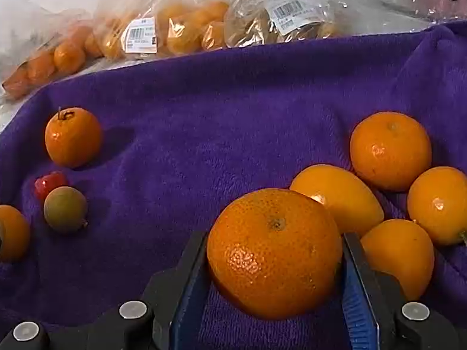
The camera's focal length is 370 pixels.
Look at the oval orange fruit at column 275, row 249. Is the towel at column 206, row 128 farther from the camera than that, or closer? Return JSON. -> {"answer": "farther"}
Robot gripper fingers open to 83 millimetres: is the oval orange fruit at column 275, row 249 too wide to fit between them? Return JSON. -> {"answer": false}
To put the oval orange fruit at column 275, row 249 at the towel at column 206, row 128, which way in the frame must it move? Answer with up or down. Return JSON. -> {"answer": "up"}
